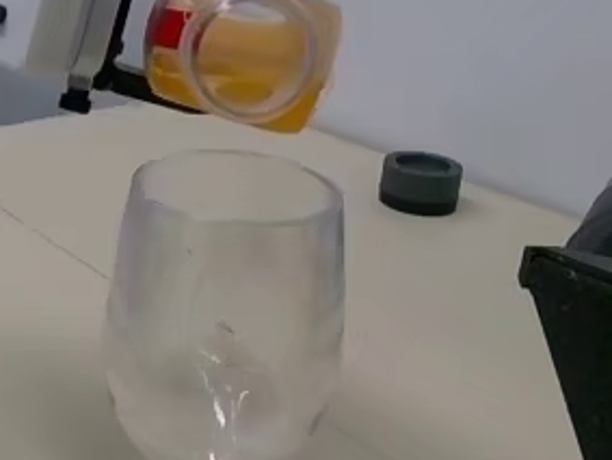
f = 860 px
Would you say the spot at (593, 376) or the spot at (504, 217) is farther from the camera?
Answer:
The spot at (504, 217) is farther.
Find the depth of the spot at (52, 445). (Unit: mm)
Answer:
Somewhere near 378 mm.
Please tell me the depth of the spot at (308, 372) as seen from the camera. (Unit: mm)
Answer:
It's about 224 mm away.
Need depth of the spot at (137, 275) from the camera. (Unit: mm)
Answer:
The camera is 208 mm from the spot at (137, 275).
